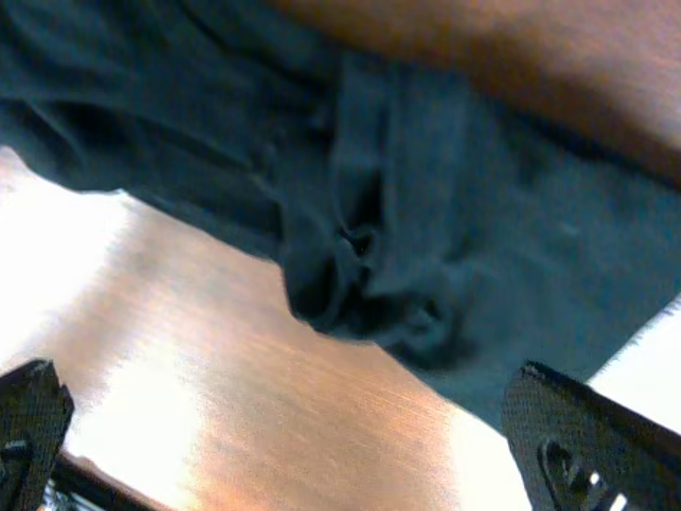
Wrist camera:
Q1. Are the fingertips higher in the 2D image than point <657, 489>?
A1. Yep.

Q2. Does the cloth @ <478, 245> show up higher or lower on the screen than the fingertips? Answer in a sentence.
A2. The cloth @ <478, 245> is higher in the photo.

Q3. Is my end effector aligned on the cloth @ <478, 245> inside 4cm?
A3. Nope.

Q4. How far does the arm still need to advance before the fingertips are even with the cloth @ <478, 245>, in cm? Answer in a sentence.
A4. I'd say 8.1cm.

